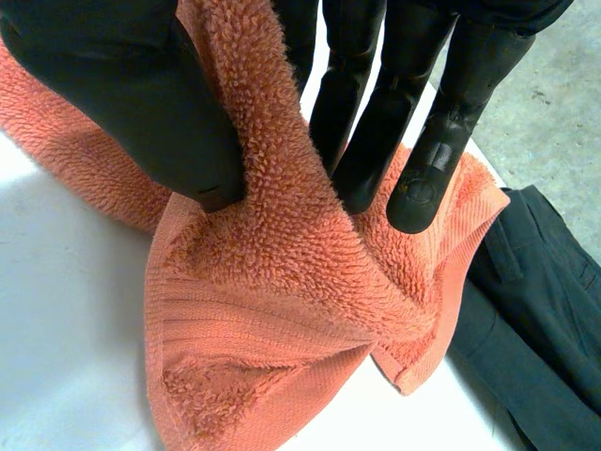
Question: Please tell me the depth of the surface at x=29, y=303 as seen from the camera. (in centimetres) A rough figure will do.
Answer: 11 centimetres

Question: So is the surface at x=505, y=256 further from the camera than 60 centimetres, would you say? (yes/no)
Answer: no

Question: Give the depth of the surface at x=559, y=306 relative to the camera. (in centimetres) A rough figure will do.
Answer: 24 centimetres

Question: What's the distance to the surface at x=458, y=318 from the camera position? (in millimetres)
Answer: 236 millimetres

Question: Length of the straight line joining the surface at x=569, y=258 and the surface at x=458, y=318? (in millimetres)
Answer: 179 millimetres

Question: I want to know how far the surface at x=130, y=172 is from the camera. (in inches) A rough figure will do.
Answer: 6 inches

